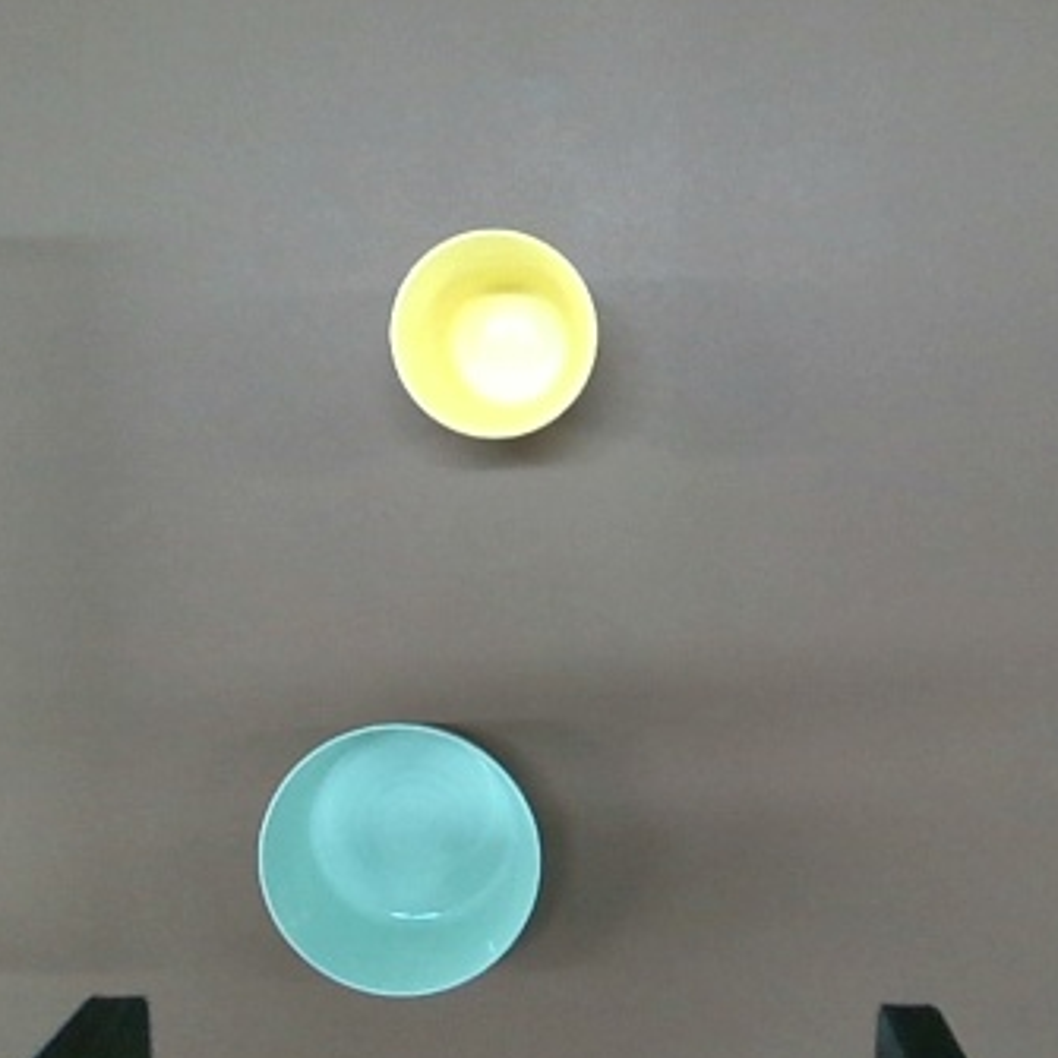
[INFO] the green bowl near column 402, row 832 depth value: 566 mm
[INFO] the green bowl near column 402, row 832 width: 123 mm
